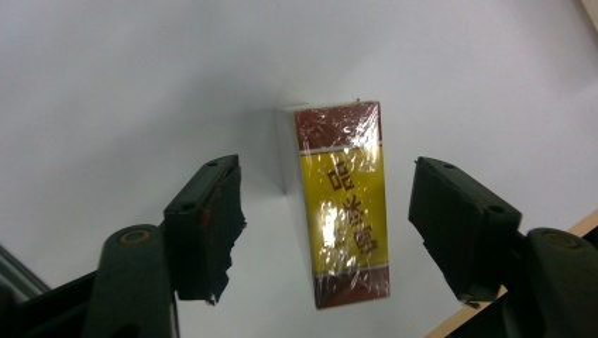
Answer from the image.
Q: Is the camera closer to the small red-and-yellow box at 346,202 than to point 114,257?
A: no
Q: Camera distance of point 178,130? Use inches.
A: 7.6 in
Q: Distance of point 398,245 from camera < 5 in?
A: no
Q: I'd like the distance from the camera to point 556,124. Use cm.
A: 21.5 cm
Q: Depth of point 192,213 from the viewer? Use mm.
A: 72 mm
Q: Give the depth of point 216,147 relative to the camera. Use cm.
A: 19.8 cm
